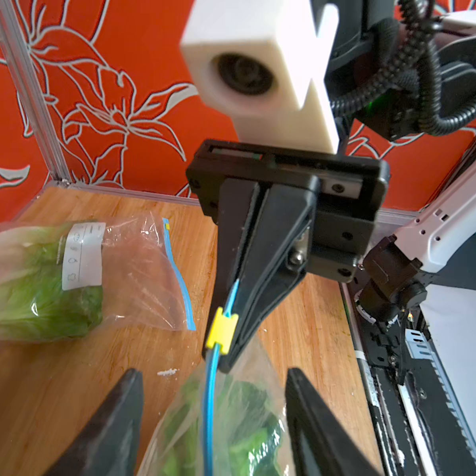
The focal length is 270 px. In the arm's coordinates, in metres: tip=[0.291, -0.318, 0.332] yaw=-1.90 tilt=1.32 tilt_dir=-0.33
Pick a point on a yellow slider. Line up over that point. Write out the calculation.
Yellow slider: pixel (219, 331)
Spot straight below the gripper: below the picture
Error right in the picture ≈ 0.001 m
Error up in the picture ≈ 0.017 m
Picture right, in the arm's axes = (cos(yaw), sin(yaw)) = (cos(-1.90), sin(-1.90)) = (-0.323, -0.946)
Picture up, in the arm's axes = (-sin(yaw), cos(yaw)) = (0.946, -0.323)
Move = error right × picture right + error up × picture up = 0.001 × (-0.323, -0.946) + 0.017 × (0.946, -0.323) = (0.016, -0.006) m
New position = tip + move = (0.291, -0.318) + (0.016, -0.006) = (0.307, -0.324) m
Distance to move = √(0.016² + (-0.006)²) = 0.017 m
Lined up already (within 0.02 m)? 0.017 < 0.02, so yes
